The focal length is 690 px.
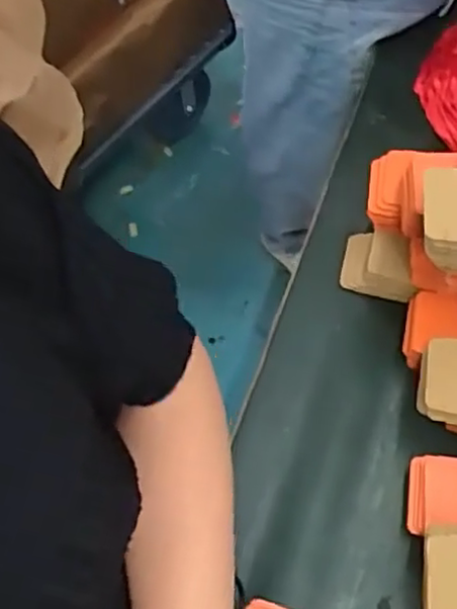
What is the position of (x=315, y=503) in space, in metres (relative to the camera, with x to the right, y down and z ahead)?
(0.075, 0.168, 0.598)

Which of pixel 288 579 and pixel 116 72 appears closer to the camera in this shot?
pixel 288 579

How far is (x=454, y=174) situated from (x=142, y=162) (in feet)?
4.184

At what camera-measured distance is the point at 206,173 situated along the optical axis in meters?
1.668

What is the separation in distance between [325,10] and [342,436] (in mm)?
476

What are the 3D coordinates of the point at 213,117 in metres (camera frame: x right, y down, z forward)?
(-0.040, -0.510, 1.848)

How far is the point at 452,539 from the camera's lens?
1.642 ft

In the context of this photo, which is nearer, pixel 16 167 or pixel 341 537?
pixel 16 167

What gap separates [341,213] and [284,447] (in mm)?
237

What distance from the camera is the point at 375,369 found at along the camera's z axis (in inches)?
25.14

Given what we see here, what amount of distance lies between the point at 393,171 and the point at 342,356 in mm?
178

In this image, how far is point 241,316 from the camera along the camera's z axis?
1.489 m

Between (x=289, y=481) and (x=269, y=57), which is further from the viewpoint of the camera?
(x=269, y=57)

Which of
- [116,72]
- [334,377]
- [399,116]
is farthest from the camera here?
[116,72]

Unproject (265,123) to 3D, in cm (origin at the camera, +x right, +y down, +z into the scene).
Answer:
(5.5, -26.9, 100.3)

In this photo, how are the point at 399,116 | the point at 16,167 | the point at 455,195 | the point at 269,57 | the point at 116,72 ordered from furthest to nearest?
the point at 116,72
the point at 269,57
the point at 399,116
the point at 455,195
the point at 16,167

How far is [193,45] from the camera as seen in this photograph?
1.411m

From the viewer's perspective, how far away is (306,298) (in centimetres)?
66.8

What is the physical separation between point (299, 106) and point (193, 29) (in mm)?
573

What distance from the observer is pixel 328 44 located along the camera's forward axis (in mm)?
800

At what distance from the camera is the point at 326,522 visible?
0.591 m

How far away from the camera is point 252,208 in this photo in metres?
1.375

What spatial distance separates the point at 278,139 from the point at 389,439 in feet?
1.826
